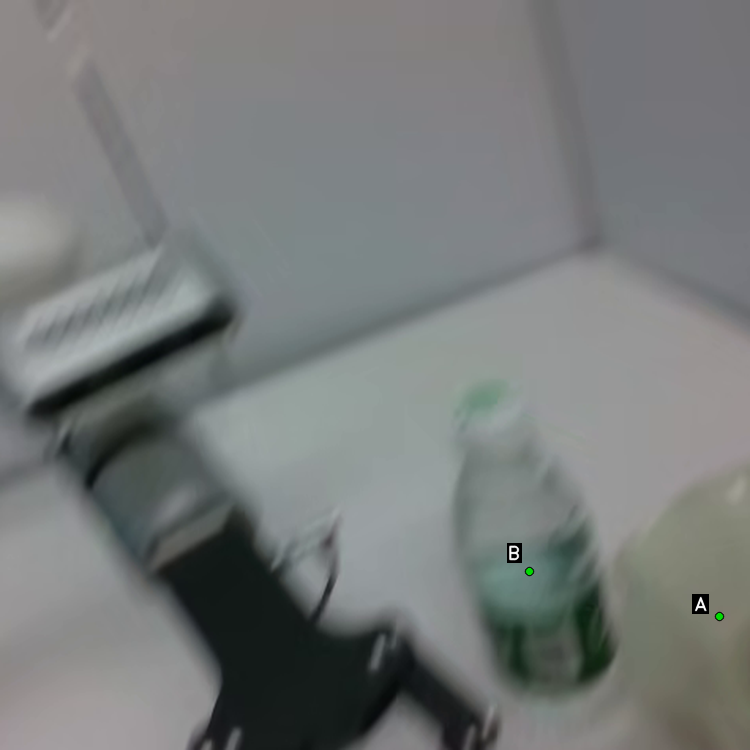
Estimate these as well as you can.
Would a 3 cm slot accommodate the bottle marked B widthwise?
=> No.
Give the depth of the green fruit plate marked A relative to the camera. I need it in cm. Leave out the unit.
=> 46.9
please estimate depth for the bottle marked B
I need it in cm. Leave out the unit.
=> 40.6
